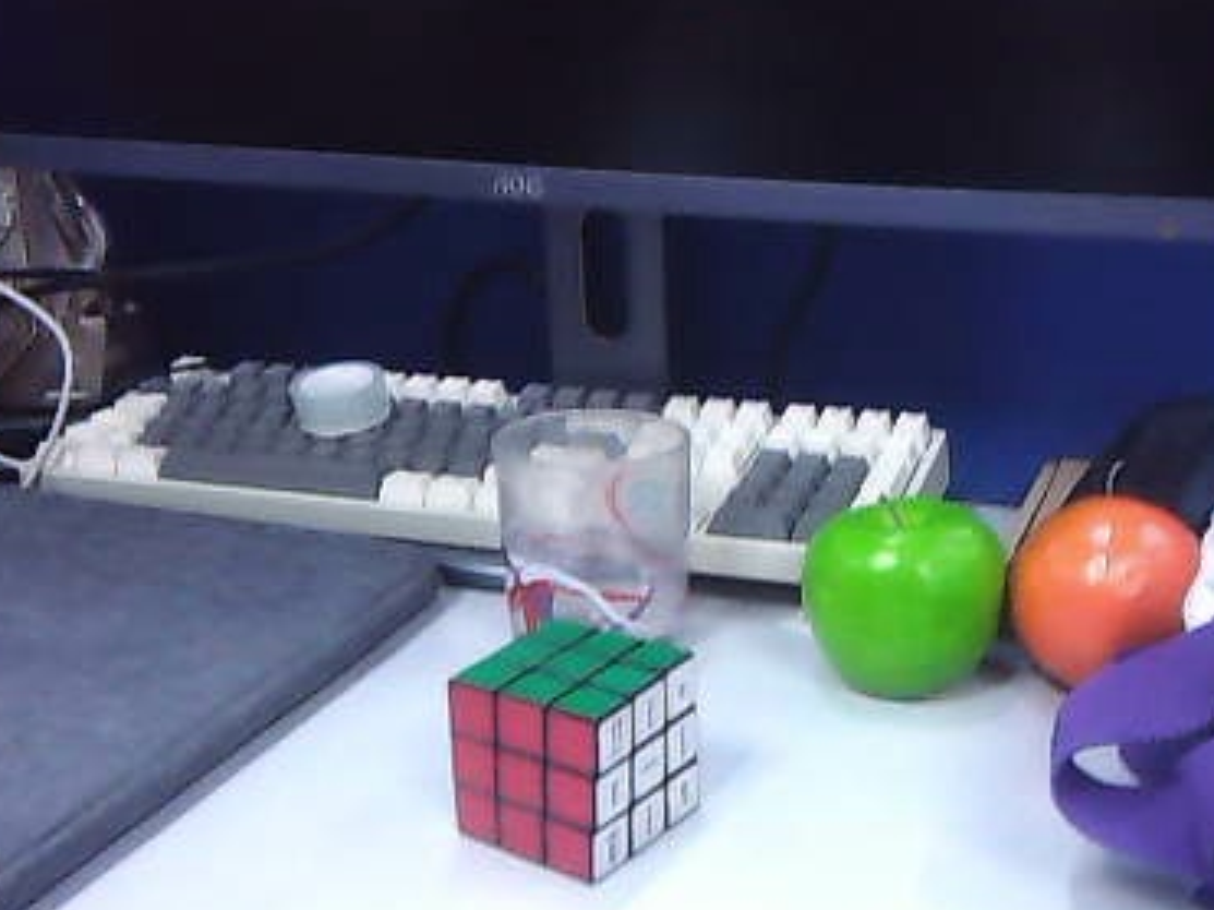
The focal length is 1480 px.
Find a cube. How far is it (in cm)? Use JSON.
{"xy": [574, 725], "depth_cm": 43.7}
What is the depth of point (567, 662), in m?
0.47
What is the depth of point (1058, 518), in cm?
56.6
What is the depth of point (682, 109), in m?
0.62
